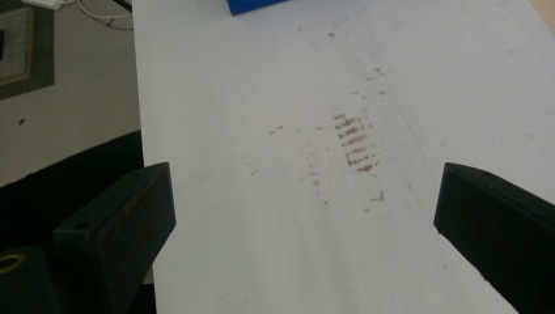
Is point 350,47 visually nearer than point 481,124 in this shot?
No

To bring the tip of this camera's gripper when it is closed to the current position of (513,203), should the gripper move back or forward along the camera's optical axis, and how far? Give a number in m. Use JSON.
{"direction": "back", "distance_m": 0.044}

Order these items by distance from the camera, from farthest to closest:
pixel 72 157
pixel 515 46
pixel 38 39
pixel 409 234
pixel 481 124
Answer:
pixel 38 39 → pixel 72 157 → pixel 515 46 → pixel 481 124 → pixel 409 234

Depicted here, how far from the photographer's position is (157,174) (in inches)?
3.36

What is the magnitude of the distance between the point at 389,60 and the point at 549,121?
0.583 ft

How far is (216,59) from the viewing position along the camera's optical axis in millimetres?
370

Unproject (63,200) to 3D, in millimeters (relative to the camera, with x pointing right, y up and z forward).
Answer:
(-334, -70, 442)

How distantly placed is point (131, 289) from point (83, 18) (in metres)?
1.704

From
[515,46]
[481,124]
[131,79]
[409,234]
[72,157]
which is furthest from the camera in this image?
[131,79]

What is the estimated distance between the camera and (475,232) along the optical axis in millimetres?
80

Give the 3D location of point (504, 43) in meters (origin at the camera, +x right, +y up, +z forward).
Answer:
(0.272, 0.135, 0.338)

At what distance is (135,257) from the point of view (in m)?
0.072

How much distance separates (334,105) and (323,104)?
12 mm

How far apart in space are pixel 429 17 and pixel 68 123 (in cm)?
131.9

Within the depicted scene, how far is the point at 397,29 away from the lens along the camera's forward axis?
0.358 meters

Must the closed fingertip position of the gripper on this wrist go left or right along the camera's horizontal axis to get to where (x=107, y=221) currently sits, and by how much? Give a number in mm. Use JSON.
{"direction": "left", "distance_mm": 46}

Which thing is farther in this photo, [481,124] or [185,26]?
[185,26]

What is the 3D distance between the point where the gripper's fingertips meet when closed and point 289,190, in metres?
0.194

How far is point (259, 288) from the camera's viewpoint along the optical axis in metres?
0.274

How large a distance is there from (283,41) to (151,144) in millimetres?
211

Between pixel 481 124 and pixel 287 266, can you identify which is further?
pixel 481 124

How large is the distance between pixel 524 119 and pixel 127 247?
0.389m

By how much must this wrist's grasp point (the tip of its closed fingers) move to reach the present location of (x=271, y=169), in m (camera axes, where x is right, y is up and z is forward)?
(-0.015, -0.008, 0.201)

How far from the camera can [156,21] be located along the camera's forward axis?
15.90 inches

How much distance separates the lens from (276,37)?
1.222 feet

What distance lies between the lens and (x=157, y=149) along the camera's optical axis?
336 mm

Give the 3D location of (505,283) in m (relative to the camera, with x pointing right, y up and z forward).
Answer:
(0.058, -0.032, 0.071)
